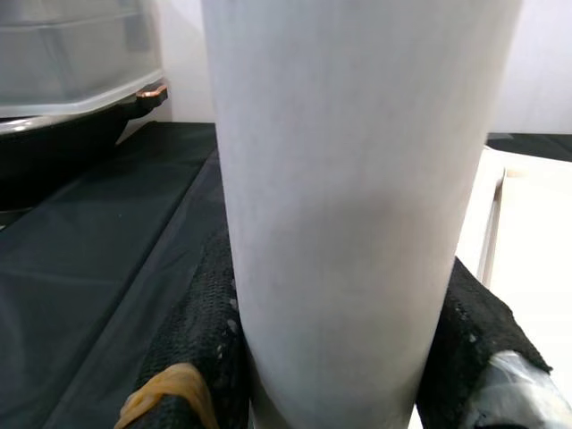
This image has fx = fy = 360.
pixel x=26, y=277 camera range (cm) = 32.1
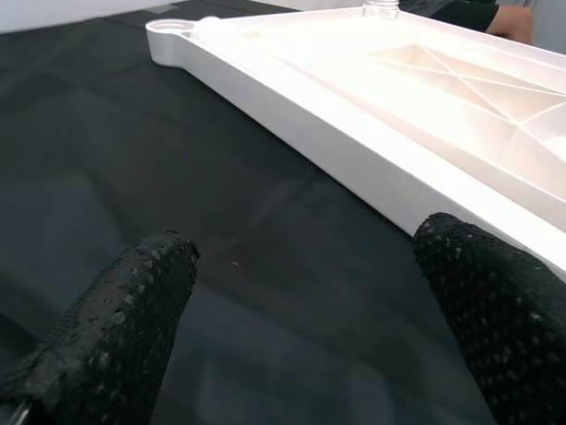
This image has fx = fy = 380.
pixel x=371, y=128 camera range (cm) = 24.5
